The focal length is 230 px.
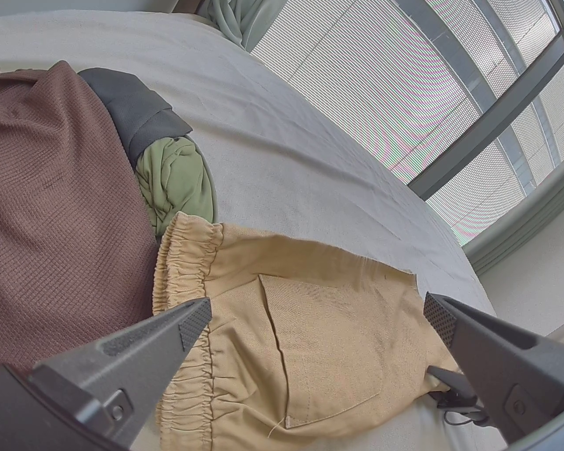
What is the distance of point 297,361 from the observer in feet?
0.509

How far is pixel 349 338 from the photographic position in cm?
21.8

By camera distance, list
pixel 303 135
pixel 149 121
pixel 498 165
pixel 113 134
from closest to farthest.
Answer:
pixel 113 134
pixel 149 121
pixel 303 135
pixel 498 165

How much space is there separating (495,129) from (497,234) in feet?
2.855

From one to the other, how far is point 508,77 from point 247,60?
1.514m

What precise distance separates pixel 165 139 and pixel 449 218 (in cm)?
178.6

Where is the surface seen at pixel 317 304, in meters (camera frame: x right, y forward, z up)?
(0.034, 0.224, -0.079)

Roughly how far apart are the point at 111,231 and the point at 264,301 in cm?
12.5

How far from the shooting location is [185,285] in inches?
5.63

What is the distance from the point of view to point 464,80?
2.778 feet

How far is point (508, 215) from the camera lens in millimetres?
1228

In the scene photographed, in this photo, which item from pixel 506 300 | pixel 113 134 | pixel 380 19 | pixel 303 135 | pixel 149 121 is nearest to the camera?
pixel 113 134

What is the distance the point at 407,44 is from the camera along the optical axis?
0.788 meters

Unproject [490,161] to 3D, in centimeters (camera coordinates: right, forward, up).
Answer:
(135.1, 106.6, 37.0)

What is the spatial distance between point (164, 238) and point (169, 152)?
3.92 inches

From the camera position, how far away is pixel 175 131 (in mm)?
223

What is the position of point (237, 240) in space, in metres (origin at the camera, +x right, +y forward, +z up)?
(-0.030, 0.156, -0.010)

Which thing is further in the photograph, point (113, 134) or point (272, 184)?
point (272, 184)

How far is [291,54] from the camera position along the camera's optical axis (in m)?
0.908

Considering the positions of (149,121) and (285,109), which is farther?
(285,109)

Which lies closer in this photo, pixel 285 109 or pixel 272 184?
pixel 272 184

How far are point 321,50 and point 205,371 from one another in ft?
3.965

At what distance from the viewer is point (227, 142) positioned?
0.349 meters
